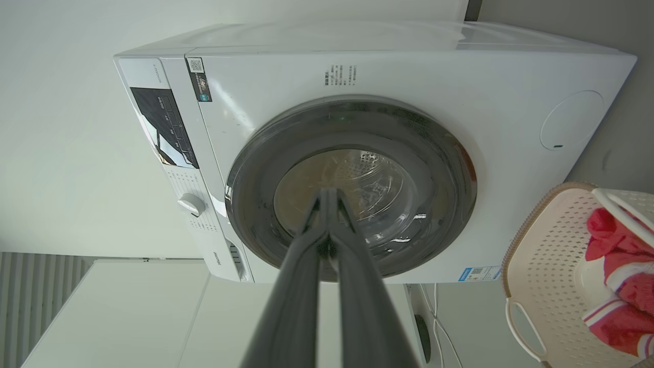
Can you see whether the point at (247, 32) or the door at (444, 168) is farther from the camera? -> the point at (247, 32)
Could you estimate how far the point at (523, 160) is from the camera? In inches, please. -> 18.5in
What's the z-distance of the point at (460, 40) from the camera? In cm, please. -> 43.4cm
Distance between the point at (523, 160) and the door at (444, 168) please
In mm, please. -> 175mm
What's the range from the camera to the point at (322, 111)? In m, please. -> 0.369m
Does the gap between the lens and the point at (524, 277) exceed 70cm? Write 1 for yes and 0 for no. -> 0
